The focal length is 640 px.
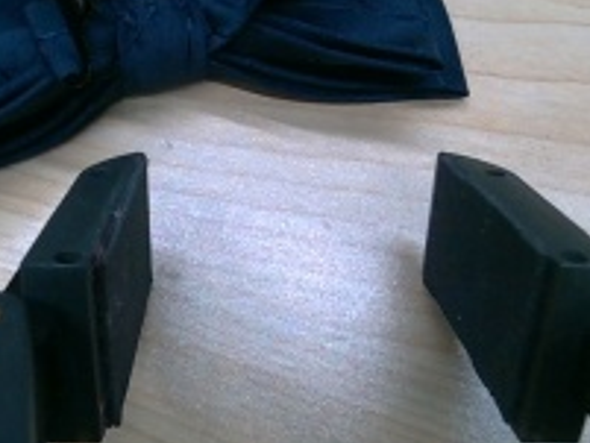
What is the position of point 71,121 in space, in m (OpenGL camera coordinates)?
(-0.043, 0.019, -0.118)

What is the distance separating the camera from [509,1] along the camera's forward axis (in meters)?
0.145

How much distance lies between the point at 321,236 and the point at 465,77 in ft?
0.149

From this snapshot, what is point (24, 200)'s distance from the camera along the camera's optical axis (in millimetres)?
114

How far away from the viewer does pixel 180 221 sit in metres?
0.115

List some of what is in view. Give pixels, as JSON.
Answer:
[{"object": "dark blue bow tie", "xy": [159, 30]}]

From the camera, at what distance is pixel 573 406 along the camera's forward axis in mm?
76

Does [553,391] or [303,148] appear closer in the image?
[553,391]

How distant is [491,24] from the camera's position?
0.464 ft

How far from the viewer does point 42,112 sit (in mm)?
115

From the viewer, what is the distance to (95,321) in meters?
0.068

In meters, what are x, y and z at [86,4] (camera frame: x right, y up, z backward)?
(-0.039, 0.040, -0.113)

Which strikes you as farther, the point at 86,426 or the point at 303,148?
the point at 303,148

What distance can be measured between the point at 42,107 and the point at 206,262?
0.138 feet

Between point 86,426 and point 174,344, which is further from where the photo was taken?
point 174,344

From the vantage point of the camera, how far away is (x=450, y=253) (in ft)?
0.300

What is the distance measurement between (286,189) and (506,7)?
0.225 feet
